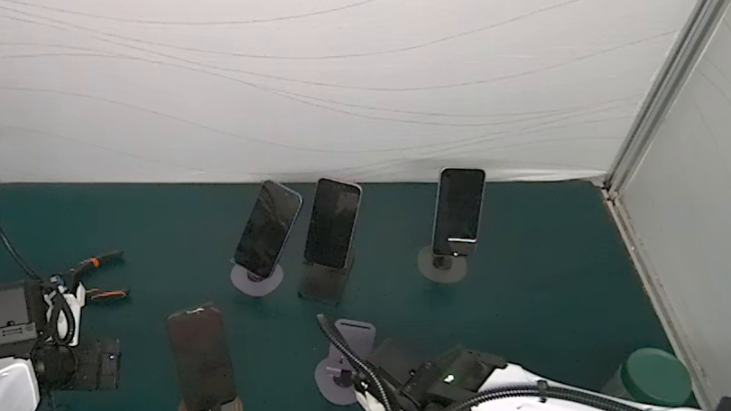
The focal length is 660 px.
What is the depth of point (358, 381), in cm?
71.5
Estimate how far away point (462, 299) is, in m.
1.113
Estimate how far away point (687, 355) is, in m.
1.072
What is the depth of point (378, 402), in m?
0.707
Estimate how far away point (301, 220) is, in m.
1.010
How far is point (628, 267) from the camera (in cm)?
112.9
